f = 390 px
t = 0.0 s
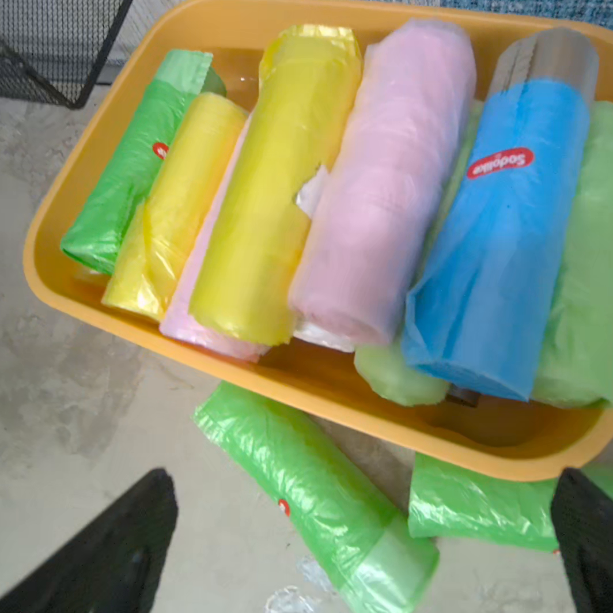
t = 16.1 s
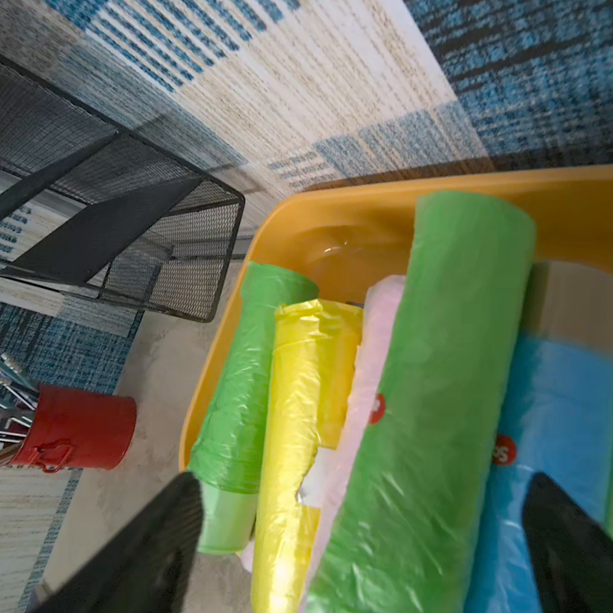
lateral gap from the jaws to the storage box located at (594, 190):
right by 11.8 cm
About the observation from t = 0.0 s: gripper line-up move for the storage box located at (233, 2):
left by 10.2 cm and up by 13.3 cm
